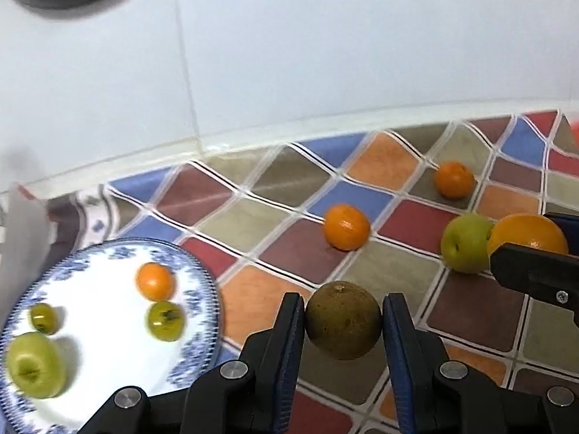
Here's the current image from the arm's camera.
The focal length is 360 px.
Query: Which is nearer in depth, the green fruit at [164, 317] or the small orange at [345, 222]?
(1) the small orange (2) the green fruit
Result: (2) the green fruit
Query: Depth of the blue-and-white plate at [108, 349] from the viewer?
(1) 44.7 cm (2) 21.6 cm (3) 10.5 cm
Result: (2) 21.6 cm
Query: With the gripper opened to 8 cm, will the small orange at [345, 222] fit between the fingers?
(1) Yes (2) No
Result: (1) Yes
